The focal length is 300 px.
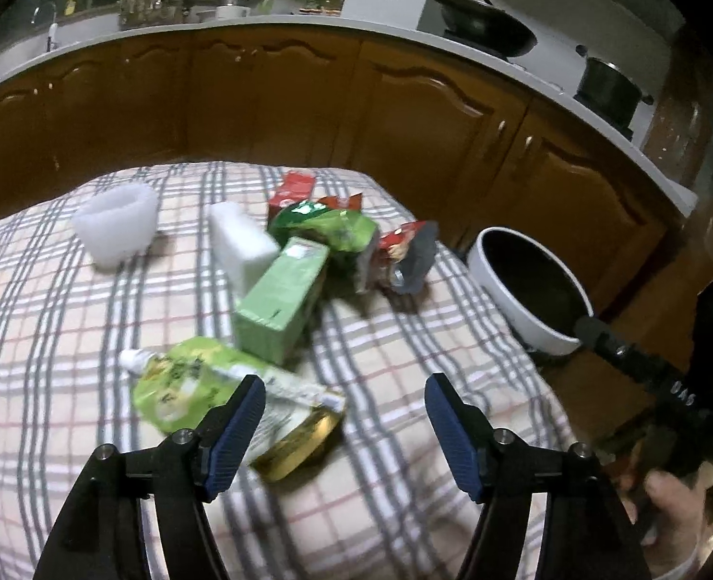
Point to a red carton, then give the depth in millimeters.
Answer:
[291, 191], 265 millimeters

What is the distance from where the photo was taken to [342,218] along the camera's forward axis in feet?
0.664

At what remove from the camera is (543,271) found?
400mm

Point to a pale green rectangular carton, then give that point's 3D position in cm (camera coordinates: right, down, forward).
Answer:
(279, 304), at (-4.4, 0.8, 16.9)

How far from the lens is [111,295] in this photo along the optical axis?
18.0 cm

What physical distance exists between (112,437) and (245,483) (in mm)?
90

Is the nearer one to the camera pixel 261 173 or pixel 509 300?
pixel 509 300

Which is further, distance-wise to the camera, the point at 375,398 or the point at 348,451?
the point at 375,398

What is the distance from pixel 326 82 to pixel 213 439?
2.972ft

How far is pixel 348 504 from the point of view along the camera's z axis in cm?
13.4

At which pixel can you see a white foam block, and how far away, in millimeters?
(242, 250), 189 millimeters

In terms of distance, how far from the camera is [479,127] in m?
0.575

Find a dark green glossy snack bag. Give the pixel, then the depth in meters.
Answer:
(337, 226), 0.202 meters

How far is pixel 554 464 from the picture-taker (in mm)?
61

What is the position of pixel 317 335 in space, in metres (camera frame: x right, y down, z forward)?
(-0.029, 0.034, 0.218)

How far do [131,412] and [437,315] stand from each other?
25.8 cm

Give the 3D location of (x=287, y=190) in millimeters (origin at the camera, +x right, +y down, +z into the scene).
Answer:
(-65, -95, 265)

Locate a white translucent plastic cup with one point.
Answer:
(116,221)

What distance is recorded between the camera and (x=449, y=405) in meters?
0.091

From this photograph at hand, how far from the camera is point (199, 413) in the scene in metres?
0.141

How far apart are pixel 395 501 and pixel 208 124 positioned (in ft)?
4.624

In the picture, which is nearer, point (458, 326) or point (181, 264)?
point (181, 264)

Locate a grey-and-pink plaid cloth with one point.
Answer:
(380, 466)
